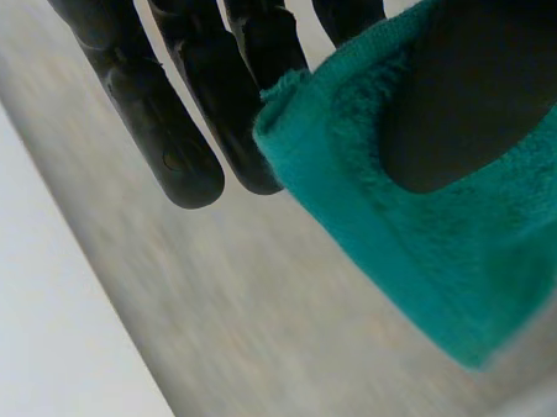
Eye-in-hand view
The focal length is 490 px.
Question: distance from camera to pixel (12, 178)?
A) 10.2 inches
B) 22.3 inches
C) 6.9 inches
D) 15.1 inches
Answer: B) 22.3 inches

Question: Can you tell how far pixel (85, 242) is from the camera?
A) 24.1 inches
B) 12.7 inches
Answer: A) 24.1 inches

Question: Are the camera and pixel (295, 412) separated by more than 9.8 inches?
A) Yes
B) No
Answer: A) Yes

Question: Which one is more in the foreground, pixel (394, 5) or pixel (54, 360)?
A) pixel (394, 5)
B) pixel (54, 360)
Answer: B) pixel (54, 360)

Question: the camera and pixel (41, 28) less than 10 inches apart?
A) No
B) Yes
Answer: A) No

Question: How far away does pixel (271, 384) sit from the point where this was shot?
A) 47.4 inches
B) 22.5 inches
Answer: B) 22.5 inches

